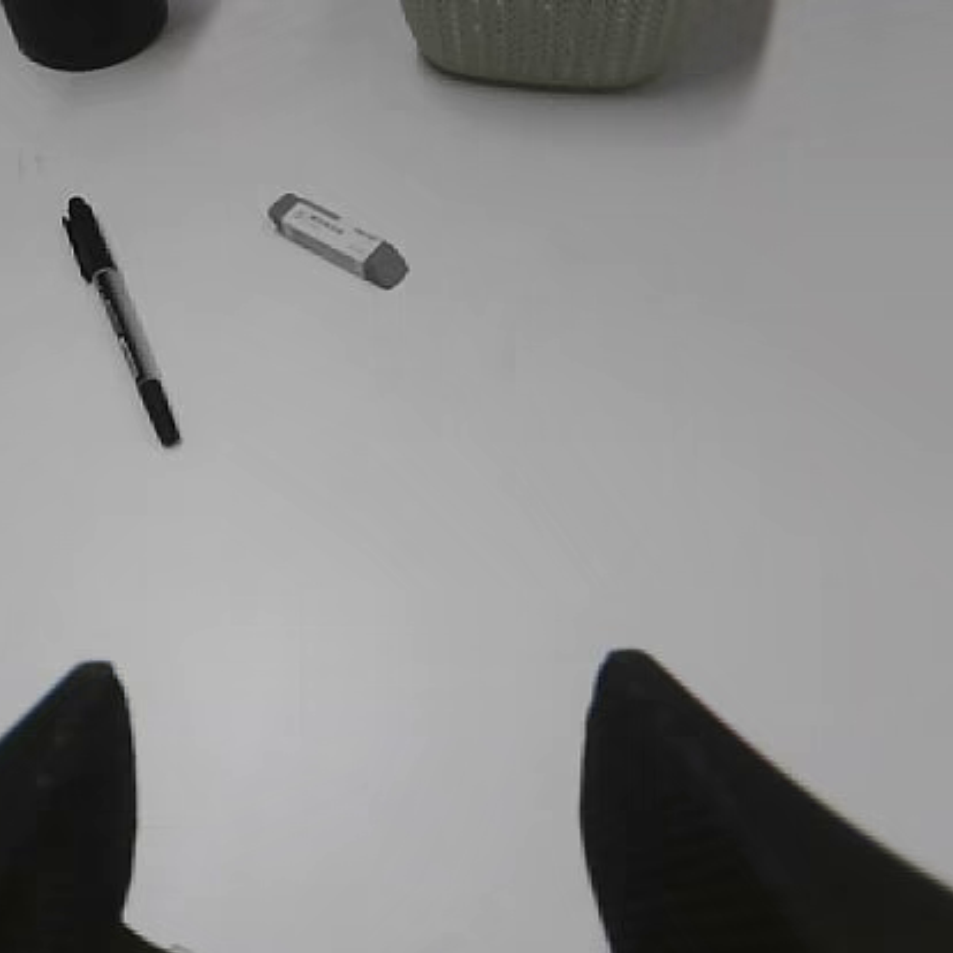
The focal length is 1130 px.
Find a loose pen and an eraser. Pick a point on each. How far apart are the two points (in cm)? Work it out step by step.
Loose pen: pixel (125, 316), depth ≈ 44.9 cm
Eraser: pixel (337, 242), depth ≈ 46.1 cm
Gap in the image plane ≈ 9.0 cm
Depth gap = 46.1 - 44.9 = 1.2 cm
Total distance = √(gap in the image plane² + depth gap²) = √(9.0² + 1.2²) = 9.1 cm
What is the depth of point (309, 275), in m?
0.466
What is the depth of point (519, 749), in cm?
35.2
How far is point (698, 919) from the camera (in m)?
0.088
